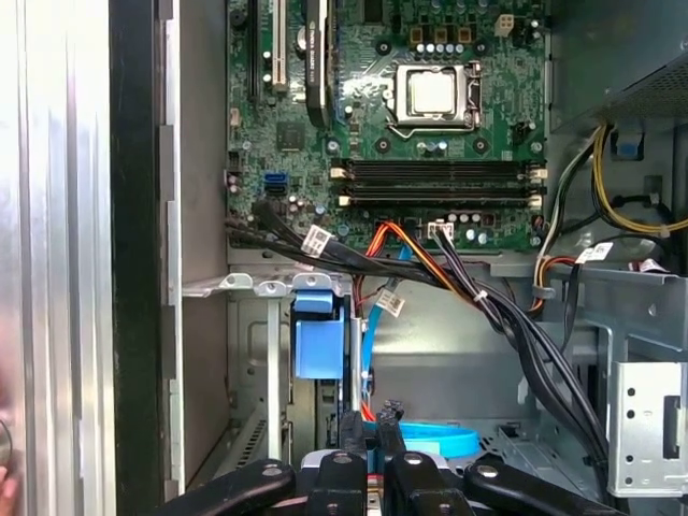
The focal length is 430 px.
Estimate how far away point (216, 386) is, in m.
0.310
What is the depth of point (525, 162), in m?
0.316
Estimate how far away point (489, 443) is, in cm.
32.8
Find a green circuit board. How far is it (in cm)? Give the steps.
Location: (273, 139)
Opposite edges: (228, 125), (544, 125)
Size in the image = 544 - 228 = 316 px
Actual size: about 24.5 cm
Distance = focal length * actual size / size in the image = 430 * 24.5 / 316 = 33.3 cm
